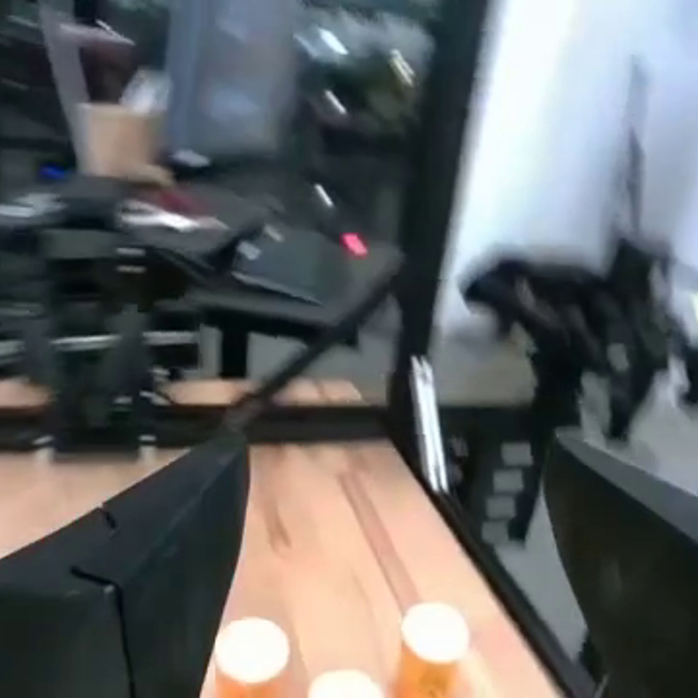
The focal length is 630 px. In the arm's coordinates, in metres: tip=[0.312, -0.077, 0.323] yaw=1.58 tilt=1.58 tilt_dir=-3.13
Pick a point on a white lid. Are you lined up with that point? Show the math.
White lid: pixel (431, 629)
Going straight down, the gripper lands: below the picture
Offset right in the picture ≈ 0.088 m
Offset up in the picture ≈ 0.256 m
Picture right, in the arm's axes = (cos(yaw), sin(yaw)) = (cos(1.58), sin(1.58)) = (-0.009, 1.000)
Picture up, in the arm's axes = (-sin(yaw), cos(yaw)) = (-1.000, -0.009)
Move = offset right · picture right + offset up · picture up = 0.088 · (-0.009, 1.000) + 0.256 · (-1.000, -0.009) = (-0.257, 0.086) m
Target = tip + move = (0.312, -0.077) + (-0.257, 0.086) = (0.055, 0.009) m
Length of the move = √((-0.257)² + 0.086²) = 0.271 m
Lined up (within 0.02 m)? 0.271 ≥ 0.02, so no
